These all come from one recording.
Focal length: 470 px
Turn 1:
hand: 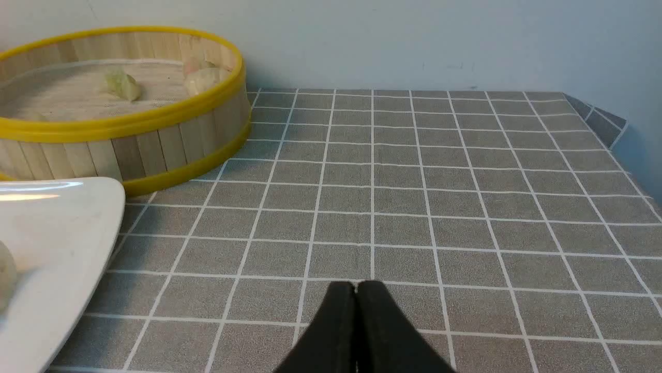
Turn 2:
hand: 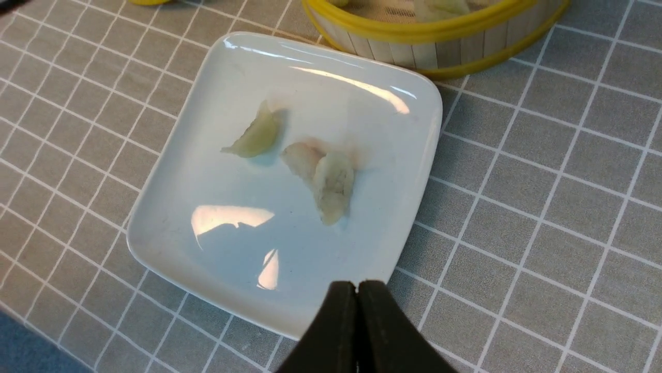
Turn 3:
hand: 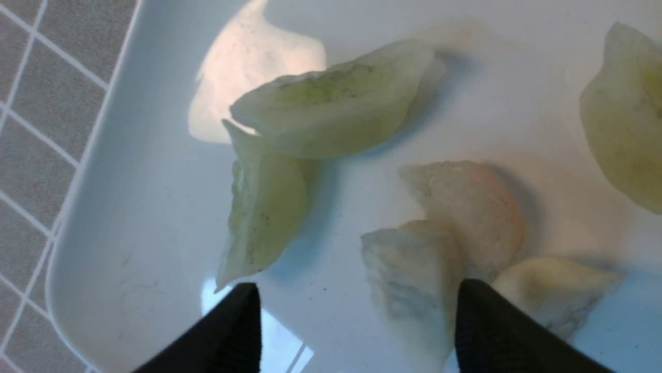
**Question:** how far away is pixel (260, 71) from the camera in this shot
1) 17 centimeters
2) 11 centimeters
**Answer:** 1

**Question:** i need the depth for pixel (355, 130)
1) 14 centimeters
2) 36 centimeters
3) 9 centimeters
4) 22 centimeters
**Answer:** 1

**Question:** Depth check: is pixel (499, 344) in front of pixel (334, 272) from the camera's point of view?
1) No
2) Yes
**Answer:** 2

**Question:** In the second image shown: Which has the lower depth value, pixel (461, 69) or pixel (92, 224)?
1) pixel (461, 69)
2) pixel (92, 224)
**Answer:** 1

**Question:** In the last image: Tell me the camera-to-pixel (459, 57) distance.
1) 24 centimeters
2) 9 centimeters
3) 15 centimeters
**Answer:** 3

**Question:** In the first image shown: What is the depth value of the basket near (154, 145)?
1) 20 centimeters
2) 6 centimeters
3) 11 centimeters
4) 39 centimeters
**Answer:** 4

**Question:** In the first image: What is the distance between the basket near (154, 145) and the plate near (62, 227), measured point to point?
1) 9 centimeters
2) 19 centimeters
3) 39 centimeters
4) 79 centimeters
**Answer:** 1

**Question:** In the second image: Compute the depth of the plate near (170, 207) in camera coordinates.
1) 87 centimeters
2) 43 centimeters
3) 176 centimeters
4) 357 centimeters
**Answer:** 2

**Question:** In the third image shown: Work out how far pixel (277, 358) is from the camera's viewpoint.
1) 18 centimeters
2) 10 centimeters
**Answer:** 1

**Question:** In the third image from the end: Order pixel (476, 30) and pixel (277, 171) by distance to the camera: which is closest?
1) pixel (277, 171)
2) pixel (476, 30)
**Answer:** 1

